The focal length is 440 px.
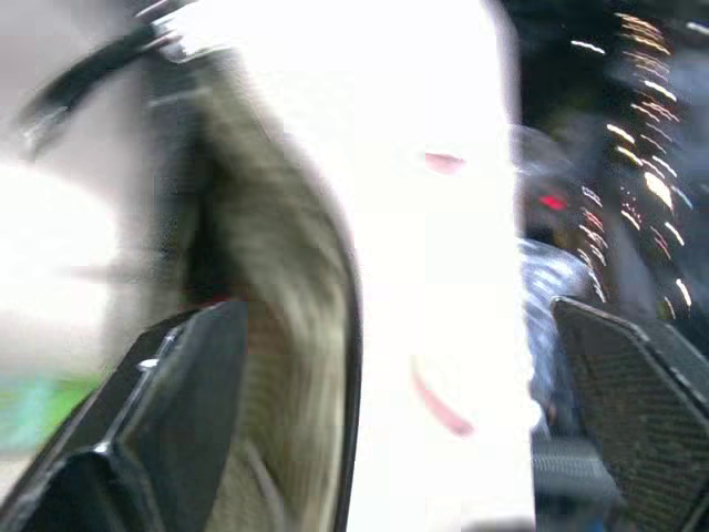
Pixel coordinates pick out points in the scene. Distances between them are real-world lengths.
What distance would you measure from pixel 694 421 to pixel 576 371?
0.032 meters

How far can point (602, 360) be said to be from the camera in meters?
0.081

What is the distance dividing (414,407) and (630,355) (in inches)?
11.03

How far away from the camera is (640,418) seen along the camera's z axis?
0.231ft

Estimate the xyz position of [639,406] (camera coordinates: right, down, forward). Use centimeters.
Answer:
(4.8, 2.3, 7.1)

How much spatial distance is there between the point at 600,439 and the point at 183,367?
0.078 metres

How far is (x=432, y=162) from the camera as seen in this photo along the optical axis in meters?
0.431

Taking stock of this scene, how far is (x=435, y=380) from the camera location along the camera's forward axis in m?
0.357

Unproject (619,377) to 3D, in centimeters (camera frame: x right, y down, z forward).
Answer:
(4.8, 2.0, 7.6)

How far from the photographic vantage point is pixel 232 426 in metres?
0.088

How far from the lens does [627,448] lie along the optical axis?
0.075m

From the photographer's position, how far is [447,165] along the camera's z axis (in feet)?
1.488

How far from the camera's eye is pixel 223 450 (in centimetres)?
8.2

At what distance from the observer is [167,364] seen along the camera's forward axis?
67mm

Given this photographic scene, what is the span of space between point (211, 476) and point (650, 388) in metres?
0.074

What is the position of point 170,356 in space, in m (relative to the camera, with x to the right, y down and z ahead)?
(-0.028, 0.014, 0.068)
